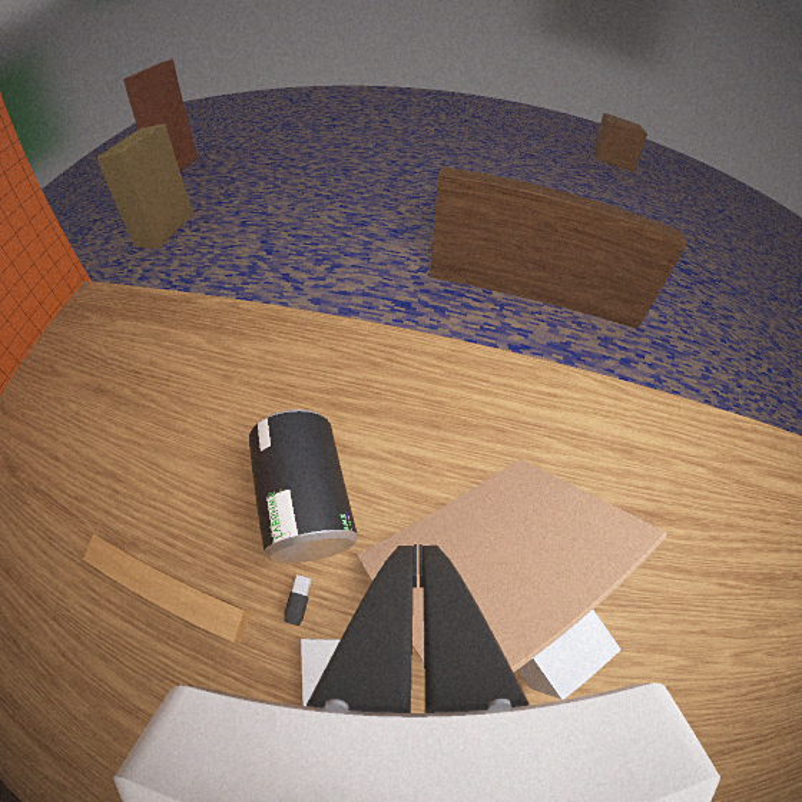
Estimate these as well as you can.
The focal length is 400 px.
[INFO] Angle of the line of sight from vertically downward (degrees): 33
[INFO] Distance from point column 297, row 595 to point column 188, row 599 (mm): 97
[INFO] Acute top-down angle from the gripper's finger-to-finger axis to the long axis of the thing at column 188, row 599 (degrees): 13
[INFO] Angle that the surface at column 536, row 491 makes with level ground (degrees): 40
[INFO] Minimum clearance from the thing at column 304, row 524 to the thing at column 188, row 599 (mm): 51
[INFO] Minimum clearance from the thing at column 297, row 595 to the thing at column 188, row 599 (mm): 31
